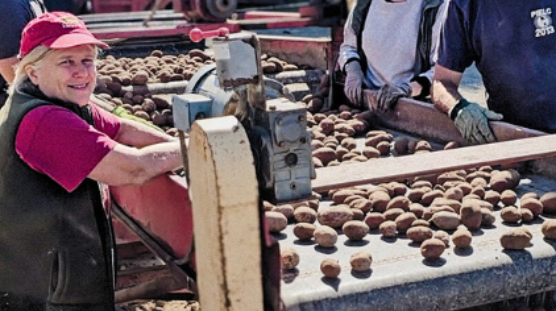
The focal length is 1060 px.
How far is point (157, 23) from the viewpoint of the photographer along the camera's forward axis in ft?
24.4

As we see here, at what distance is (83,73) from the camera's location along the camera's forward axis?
3.33m

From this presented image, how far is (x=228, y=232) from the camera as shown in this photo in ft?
8.68

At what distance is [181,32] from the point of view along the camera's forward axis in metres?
6.81

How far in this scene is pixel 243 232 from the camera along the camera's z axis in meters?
2.67

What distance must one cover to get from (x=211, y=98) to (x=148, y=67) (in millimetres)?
2909

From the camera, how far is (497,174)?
3.79 m

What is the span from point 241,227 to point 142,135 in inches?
39.8

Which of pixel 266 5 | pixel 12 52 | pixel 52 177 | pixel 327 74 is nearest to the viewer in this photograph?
pixel 52 177

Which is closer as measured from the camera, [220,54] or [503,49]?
[220,54]

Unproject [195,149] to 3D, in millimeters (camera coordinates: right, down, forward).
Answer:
(-208, -15, 2724)

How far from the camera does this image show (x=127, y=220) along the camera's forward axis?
12.8 ft

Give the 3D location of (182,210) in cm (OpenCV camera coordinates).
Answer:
(-29, 17, 325)

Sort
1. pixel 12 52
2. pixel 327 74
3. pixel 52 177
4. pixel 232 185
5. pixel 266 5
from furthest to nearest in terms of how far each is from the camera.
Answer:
pixel 266 5, pixel 327 74, pixel 12 52, pixel 52 177, pixel 232 185

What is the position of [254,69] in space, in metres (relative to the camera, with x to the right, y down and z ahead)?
(-0.06, -0.23, 2.87)

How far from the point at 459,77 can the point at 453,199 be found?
101 centimetres

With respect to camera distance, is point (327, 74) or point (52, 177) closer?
point (52, 177)

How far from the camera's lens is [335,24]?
6611 millimetres

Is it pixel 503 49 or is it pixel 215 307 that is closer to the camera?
pixel 215 307

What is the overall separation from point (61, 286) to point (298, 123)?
41.2 inches

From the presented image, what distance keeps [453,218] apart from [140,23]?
4546 millimetres

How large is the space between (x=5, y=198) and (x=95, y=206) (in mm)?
269

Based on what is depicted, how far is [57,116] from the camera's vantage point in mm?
3226
